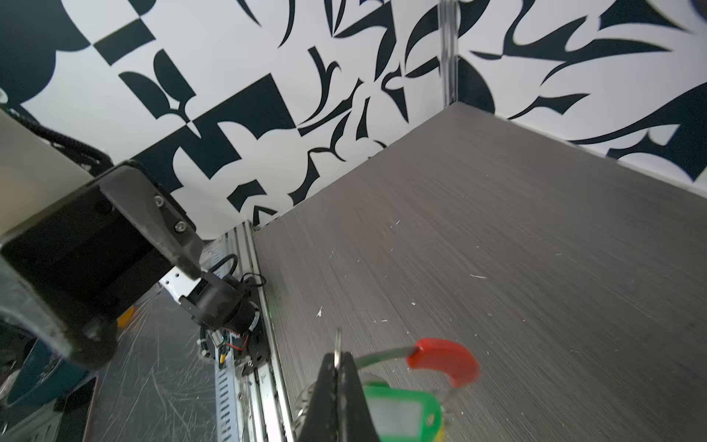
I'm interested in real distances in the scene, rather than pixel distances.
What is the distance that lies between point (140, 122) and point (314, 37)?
417 millimetres

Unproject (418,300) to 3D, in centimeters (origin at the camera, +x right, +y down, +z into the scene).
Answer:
(14.2, 12.6, 43.1)

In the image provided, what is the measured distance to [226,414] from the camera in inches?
16.71

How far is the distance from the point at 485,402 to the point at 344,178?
0.54 m

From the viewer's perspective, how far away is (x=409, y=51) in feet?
2.20

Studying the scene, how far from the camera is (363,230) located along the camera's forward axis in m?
0.57

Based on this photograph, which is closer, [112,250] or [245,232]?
[112,250]

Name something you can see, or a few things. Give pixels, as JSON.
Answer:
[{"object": "red strip", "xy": [444, 359]}, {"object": "green tag", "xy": [401, 413]}]

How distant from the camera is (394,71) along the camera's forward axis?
686 millimetres

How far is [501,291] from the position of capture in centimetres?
39.4

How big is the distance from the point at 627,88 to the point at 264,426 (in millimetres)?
804

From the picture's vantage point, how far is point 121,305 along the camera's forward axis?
0.16m

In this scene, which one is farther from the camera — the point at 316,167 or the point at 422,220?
the point at 316,167

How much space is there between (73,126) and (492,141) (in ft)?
2.96

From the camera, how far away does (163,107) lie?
52.7 cm

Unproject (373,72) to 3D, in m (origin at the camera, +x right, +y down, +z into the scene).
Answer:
(0.098, -0.381, 0.665)

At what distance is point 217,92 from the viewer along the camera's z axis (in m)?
0.55

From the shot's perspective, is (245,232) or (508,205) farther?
(245,232)
